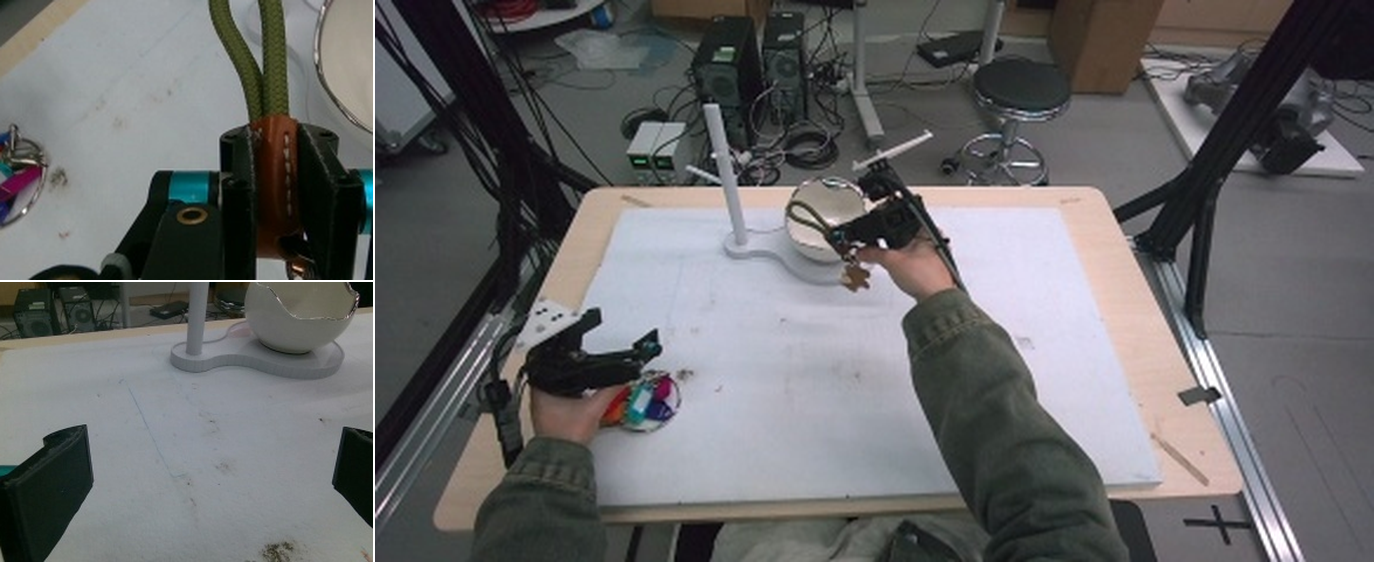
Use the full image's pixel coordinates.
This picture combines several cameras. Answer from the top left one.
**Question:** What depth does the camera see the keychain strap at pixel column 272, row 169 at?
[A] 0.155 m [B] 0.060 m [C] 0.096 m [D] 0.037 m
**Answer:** [C]

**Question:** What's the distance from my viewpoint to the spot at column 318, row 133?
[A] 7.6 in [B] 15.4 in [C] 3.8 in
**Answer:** [C]

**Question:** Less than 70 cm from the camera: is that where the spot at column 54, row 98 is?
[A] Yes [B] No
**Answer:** [A]

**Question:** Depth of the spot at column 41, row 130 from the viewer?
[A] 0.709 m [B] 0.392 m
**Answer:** [B]

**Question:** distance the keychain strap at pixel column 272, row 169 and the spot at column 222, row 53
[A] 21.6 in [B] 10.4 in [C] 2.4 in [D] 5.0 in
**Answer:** [B]

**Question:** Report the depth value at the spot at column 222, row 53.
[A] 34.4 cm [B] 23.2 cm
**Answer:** [A]

